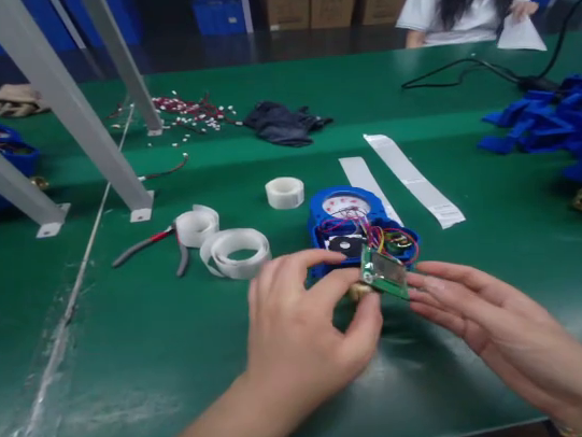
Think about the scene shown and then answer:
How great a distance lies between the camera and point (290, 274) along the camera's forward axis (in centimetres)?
26.2

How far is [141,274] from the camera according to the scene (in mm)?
447

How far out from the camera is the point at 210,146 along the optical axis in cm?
68.1

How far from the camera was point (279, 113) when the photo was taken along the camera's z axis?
676mm

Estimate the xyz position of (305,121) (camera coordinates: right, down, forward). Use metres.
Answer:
(0.029, -0.265, 0.676)

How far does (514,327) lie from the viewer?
236 millimetres

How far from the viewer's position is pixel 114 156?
0.440m

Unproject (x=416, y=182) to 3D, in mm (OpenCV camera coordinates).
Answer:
(211, -83, 563)

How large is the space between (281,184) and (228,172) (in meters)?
0.149

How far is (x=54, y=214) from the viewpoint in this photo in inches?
21.04

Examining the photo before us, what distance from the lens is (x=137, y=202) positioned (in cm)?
53.0

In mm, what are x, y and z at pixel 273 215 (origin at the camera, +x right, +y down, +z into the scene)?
(-29, -9, 546)

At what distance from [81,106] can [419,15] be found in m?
1.379

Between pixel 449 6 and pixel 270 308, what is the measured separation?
5.048ft

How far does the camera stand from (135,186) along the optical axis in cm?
50.9
